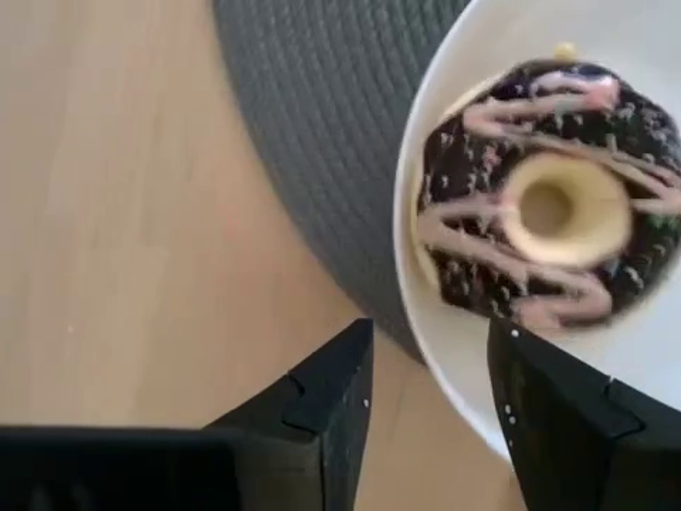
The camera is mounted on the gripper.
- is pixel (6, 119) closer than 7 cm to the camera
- no
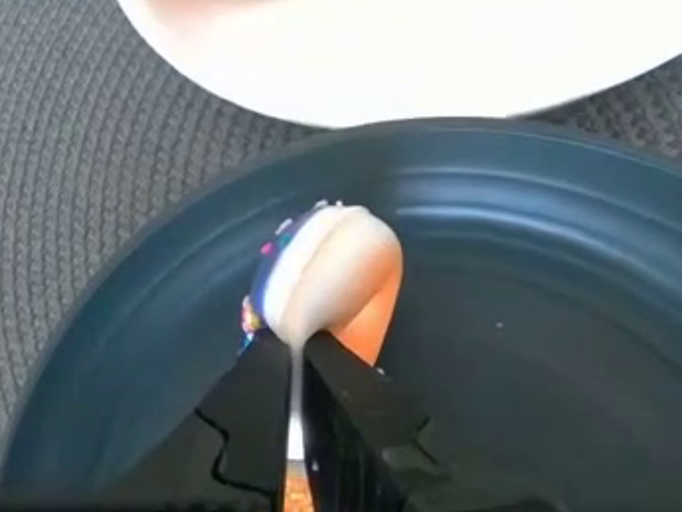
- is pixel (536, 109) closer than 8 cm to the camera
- no
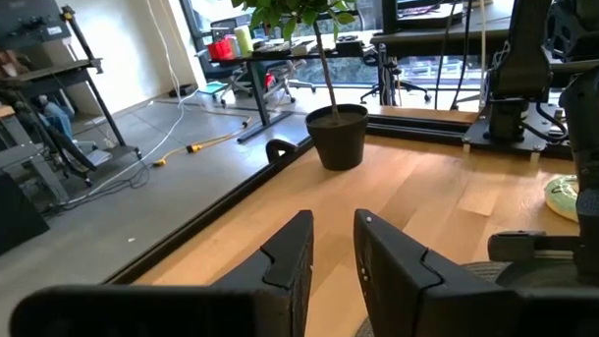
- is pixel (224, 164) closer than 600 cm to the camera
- yes
